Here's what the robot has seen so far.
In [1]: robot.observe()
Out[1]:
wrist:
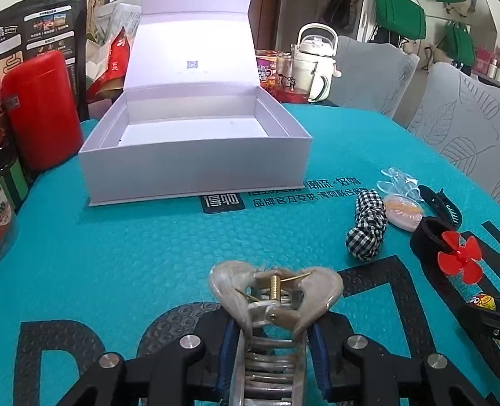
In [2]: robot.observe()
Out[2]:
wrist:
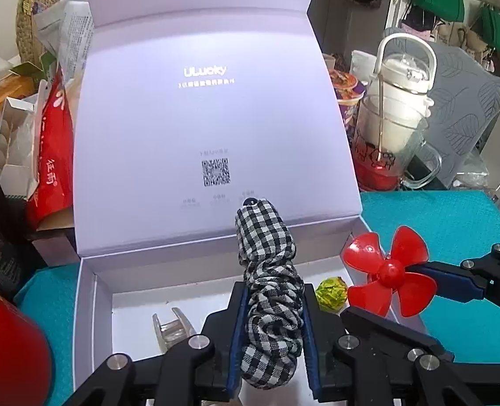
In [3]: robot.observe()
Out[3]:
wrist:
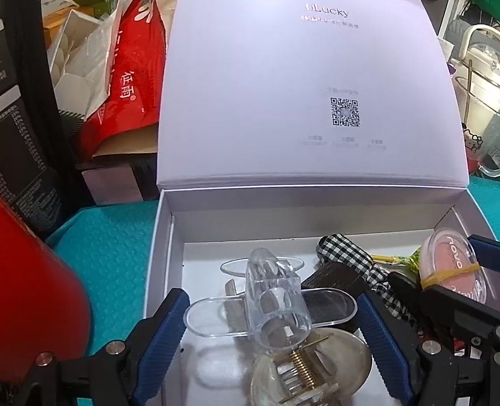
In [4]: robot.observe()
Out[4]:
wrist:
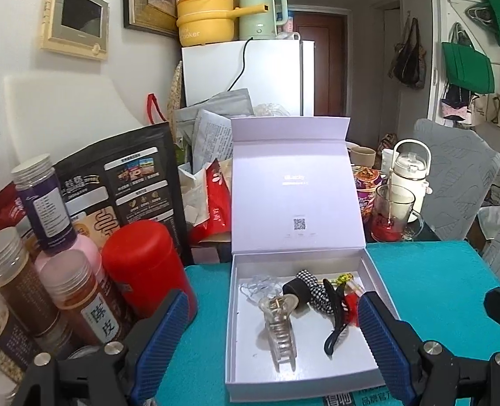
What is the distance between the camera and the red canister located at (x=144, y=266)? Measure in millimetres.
302
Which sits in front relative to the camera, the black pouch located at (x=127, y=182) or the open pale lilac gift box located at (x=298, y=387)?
open pale lilac gift box
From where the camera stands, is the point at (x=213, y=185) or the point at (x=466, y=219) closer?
point at (x=213, y=185)
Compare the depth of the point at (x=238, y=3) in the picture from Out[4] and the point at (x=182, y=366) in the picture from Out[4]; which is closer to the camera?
point at (x=182, y=366) in the picture from Out[4]
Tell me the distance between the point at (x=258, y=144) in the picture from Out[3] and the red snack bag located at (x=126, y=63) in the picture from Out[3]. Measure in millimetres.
115
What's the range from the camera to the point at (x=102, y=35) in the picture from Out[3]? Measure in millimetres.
155
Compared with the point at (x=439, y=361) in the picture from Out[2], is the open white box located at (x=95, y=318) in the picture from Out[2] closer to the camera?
No
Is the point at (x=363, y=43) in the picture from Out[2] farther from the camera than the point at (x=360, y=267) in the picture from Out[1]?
Yes
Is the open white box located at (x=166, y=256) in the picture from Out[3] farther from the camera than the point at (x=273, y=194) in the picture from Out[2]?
No
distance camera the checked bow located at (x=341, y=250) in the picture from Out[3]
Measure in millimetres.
164
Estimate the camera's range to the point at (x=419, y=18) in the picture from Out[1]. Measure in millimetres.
1342
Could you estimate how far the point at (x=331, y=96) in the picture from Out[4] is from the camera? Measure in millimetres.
3645
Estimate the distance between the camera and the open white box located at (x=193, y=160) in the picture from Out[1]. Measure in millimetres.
234
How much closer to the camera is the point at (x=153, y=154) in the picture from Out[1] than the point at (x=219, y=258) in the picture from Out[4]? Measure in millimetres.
259
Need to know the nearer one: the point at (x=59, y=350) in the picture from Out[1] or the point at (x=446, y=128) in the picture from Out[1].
point at (x=59, y=350) in the picture from Out[1]
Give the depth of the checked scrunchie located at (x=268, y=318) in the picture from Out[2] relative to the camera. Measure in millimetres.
88
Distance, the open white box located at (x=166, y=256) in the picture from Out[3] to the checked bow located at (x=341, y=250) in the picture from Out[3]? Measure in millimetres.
107
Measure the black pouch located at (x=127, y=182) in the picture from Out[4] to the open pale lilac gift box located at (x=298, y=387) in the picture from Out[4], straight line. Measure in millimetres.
353
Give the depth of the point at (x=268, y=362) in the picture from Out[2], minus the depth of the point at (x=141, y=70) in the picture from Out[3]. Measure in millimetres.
-74
